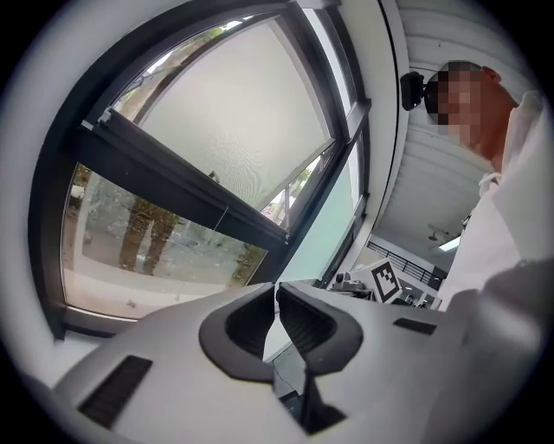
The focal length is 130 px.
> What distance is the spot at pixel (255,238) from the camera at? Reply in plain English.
The depth is 527 mm.
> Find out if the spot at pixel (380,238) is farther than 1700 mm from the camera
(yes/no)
yes
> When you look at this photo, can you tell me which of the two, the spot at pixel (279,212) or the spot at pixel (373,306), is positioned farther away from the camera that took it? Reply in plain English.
Farther: the spot at pixel (279,212)
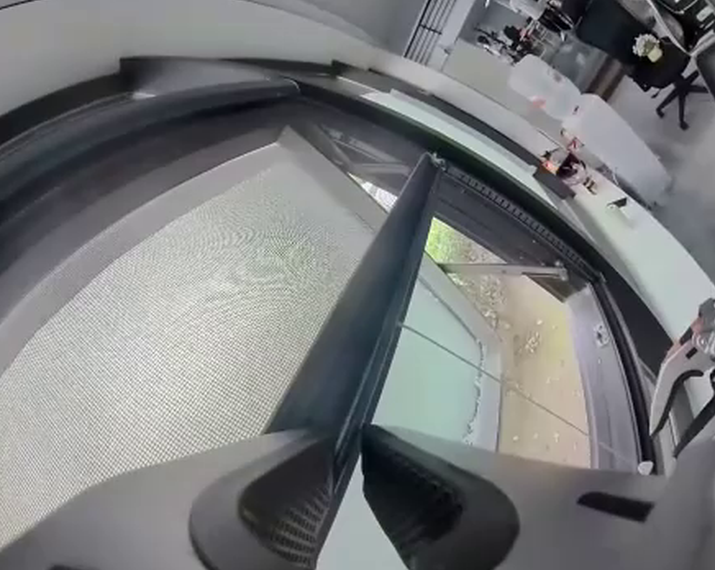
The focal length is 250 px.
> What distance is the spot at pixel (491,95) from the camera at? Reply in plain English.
The depth is 2063 mm.
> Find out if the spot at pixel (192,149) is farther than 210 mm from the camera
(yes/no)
yes
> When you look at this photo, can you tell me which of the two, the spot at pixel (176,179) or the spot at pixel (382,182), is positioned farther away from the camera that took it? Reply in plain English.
Farther: the spot at pixel (382,182)
